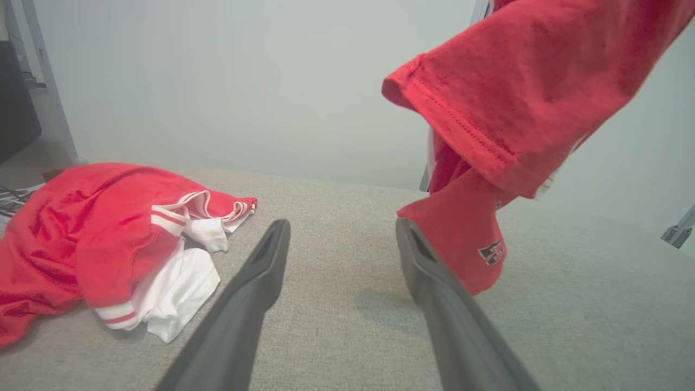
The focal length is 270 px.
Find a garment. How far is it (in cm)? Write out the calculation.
Pixel: (488, 147)
Edges: (444, 43), (580, 145)
Apparent size = √((580 − 444)² + (145 − 43)²) = 170 px
True size ≈ 9.0 cm
Distance from the camera = focal length × true size ÷ apparent size = 270 × 9.0 ÷ 170 = 14.3 cm
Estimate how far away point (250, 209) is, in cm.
33.7
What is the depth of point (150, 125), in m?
0.641
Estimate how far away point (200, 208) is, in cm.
29.2
